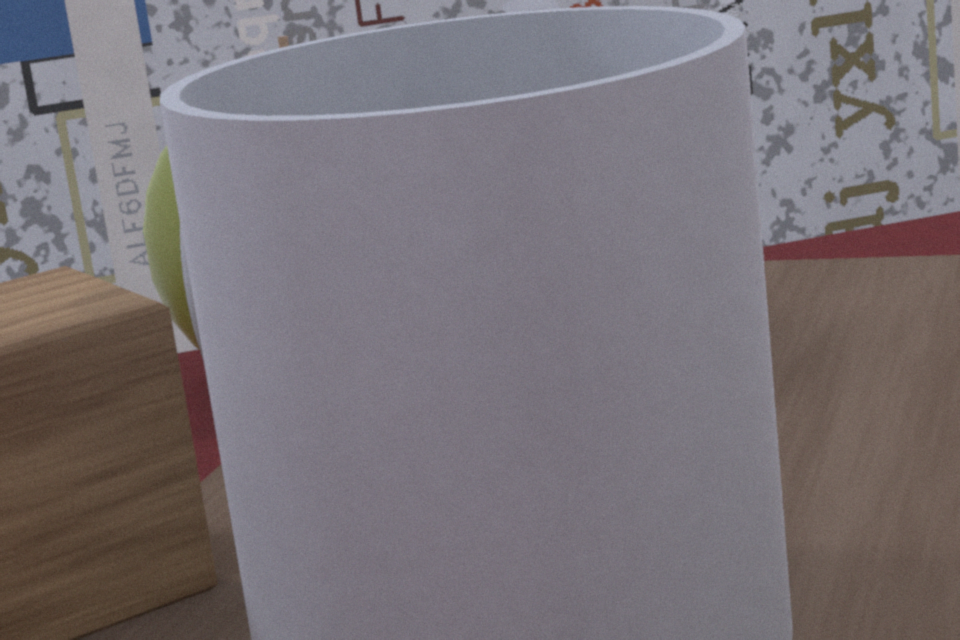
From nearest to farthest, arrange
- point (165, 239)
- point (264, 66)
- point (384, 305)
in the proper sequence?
point (384, 305), point (264, 66), point (165, 239)

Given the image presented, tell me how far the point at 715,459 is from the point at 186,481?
0.117 metres

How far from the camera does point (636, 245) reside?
0.258 meters

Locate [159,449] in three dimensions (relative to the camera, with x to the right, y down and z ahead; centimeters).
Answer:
(-5.9, 2.4, 34.4)

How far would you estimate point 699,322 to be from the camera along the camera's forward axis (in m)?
0.268

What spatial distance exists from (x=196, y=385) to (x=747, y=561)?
0.231m

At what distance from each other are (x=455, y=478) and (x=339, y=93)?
94mm

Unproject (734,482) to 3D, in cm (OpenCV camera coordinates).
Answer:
(3.8, 2.4, 27.9)

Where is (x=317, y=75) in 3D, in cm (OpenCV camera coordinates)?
(-2.8, -4.3, 32.5)

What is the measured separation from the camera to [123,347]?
13.25 inches

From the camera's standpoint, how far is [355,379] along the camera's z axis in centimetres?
26.0

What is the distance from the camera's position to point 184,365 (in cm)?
50.2

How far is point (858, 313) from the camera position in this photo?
474mm

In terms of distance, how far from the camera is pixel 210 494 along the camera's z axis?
406 mm

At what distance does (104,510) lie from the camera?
1.116ft

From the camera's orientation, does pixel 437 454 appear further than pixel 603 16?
No

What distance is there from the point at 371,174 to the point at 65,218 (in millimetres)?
526

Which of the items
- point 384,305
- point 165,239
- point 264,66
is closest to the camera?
point 384,305

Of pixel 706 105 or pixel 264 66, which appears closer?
pixel 706 105

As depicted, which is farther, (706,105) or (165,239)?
(165,239)

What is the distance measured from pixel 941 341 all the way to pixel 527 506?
0.212 meters

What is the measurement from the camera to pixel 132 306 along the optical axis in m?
0.340

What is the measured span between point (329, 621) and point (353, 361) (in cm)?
4.3
